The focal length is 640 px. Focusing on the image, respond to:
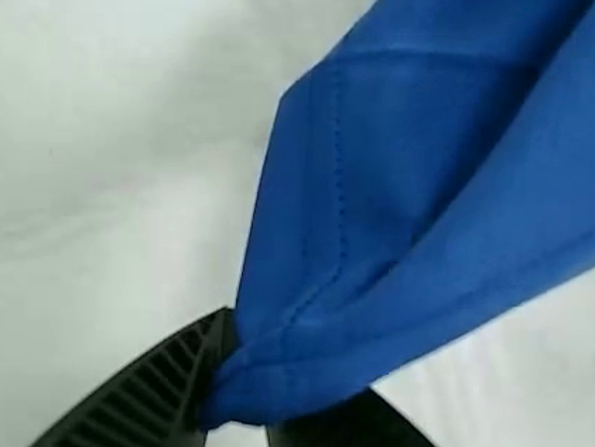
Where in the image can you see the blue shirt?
(461, 153)

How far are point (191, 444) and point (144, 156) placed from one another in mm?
100

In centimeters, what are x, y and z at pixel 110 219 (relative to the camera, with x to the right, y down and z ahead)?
(-5.6, -0.1, 18.8)

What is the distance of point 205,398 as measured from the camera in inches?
4.33

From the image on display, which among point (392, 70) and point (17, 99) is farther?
point (17, 99)

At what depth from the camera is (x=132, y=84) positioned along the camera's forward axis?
0.580ft

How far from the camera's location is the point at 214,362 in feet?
0.384

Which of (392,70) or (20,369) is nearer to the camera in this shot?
(392,70)

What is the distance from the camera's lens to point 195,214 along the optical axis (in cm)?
18.5

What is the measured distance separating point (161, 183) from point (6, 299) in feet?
0.214

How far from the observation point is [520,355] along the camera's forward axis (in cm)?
18.6

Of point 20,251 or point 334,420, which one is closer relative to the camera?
point 334,420

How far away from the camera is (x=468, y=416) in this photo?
193 mm

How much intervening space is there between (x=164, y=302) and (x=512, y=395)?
107 millimetres

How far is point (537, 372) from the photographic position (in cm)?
18.7

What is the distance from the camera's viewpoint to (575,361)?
185mm

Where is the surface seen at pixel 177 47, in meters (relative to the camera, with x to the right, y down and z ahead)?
(-0.033, -0.048, 0.173)

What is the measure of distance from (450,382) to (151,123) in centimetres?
11.5
